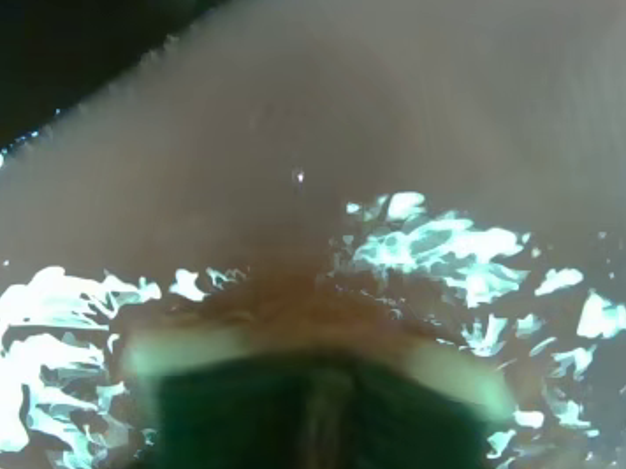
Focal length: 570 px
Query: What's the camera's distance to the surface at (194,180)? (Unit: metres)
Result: It's roughly 0.084 metres from the lens.
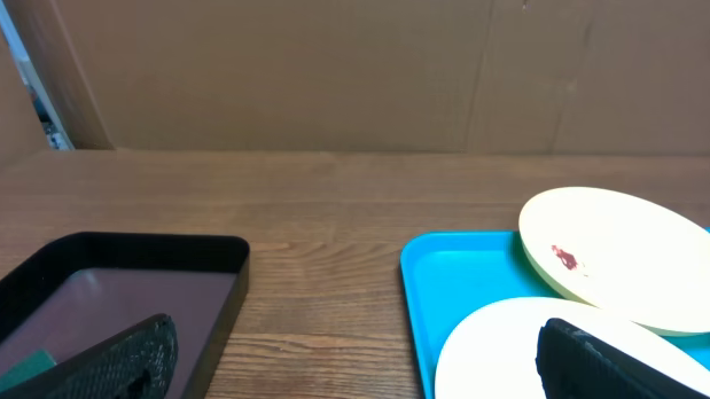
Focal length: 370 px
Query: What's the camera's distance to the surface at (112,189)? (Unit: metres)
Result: It's roughly 0.510 metres from the lens.
